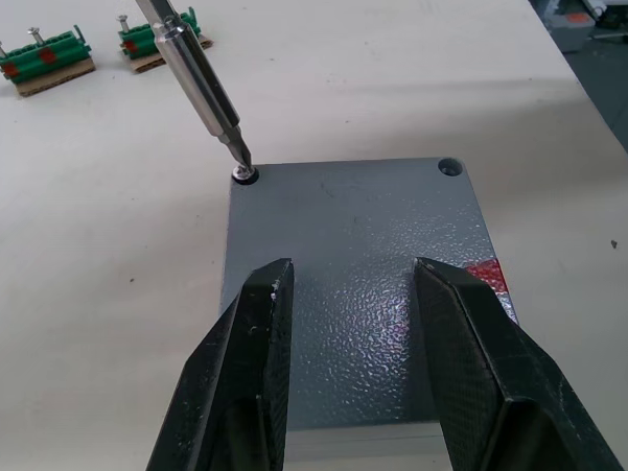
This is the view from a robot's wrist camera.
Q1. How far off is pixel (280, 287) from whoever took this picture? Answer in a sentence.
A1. Seen from the camera, pixel (280, 287) lies at a depth of 84 millimeters.

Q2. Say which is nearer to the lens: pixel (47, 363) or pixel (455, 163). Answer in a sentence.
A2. Measured from the camera, the closer of pixel (47, 363) and pixel (455, 163) is pixel (455, 163).

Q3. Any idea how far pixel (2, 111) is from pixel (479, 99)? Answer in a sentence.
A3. A string stretched from pixel (2, 111) to pixel (479, 99) would measure 269 millimeters.

